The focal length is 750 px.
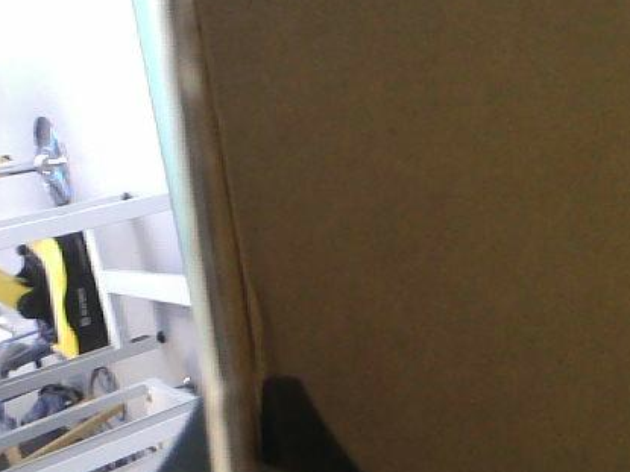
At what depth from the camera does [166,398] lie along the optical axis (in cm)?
259.8

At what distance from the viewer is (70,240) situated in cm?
305.9

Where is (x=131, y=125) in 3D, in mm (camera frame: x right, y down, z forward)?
(-635, -385, 2557)

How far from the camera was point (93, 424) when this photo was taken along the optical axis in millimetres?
2575

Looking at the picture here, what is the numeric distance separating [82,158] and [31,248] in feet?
1.686

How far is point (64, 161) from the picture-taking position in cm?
319.8

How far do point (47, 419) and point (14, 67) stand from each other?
1.778m

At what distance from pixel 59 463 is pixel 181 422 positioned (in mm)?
322

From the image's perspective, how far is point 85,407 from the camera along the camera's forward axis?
101.97 inches

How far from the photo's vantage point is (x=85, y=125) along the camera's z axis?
2.903 m

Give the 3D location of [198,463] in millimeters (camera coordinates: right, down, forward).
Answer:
(-14, 27, 89)

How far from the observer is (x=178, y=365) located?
2807mm

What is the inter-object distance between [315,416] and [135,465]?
6.533ft

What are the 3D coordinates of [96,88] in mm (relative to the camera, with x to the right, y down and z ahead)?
(-810, -548, 2732)

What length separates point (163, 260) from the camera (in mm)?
2633

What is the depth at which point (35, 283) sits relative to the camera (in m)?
3.307
